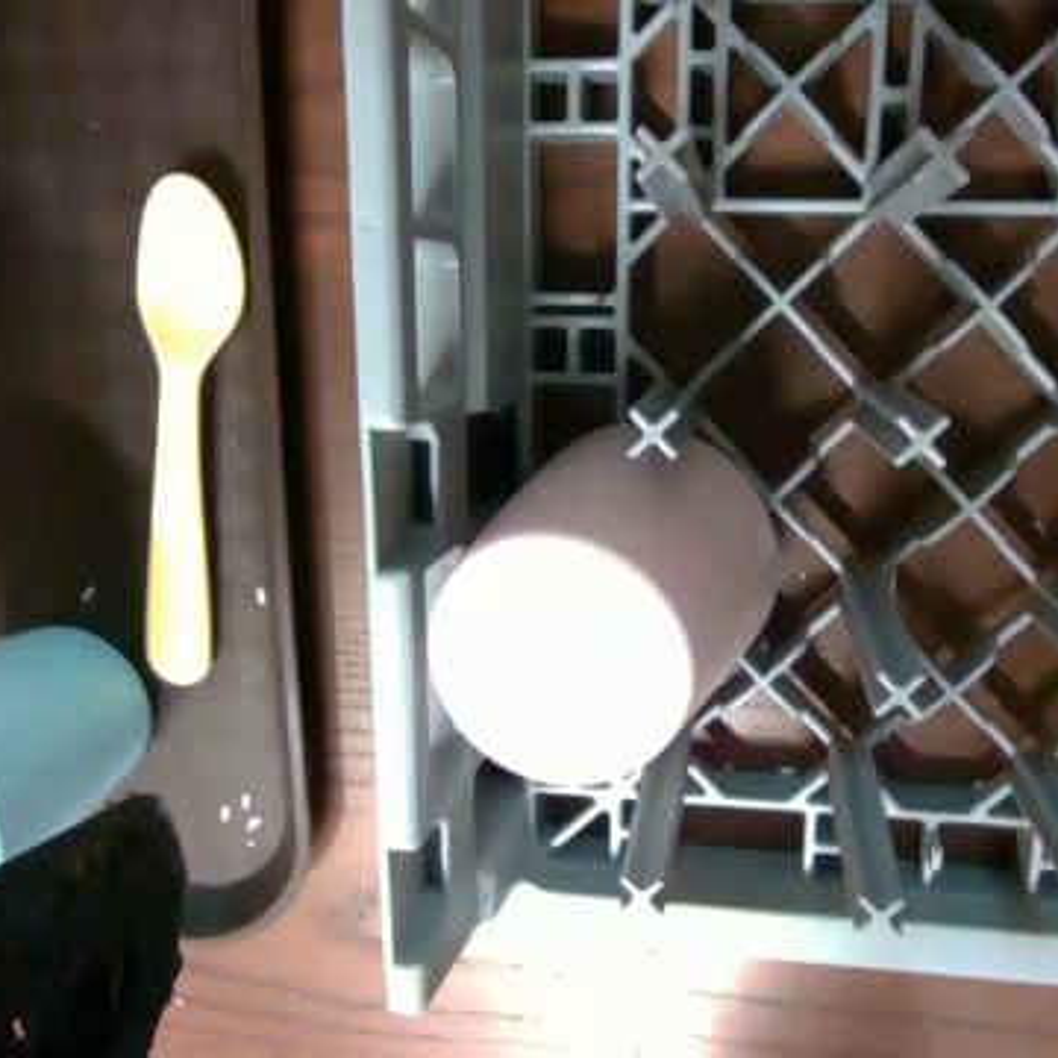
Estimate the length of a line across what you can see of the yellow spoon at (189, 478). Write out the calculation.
Actual size ≈ 15.7 cm
Endpoints: (189, 177), (189, 683)
Size in the image = 683 - 177 = 506 px
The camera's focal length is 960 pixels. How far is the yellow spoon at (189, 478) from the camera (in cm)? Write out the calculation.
Depth = focal length × actual size / size in the image = 960 × 15.7 / 506 = 29.8 cm
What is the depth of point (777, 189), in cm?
25.7
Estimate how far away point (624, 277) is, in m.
0.262
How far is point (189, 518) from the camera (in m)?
0.297
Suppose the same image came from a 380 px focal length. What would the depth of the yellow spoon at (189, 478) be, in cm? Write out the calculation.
Depth = focal length × actual size / size in the image = 380 × 15.7 / 506 = 11.8 cm
